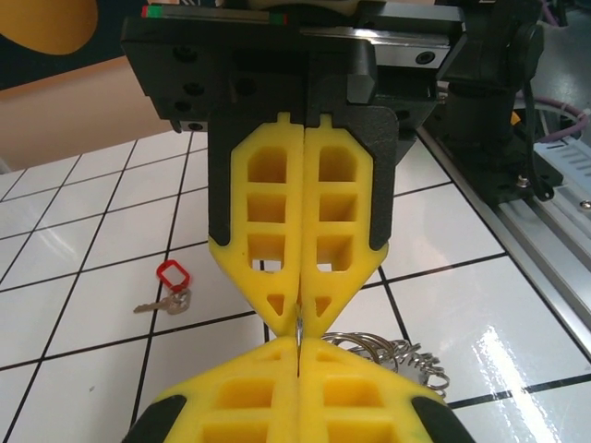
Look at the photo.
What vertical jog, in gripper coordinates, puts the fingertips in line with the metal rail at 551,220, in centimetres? Down: 6.0 centimetres.
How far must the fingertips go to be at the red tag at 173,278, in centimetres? About 28.0 centimetres.
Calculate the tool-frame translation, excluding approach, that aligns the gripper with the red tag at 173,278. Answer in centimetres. Left: 11.8 centimetres; down: 12.9 centimetres.
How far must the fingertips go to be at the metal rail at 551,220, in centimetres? About 30.1 centimetres.
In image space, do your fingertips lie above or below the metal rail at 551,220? Below.
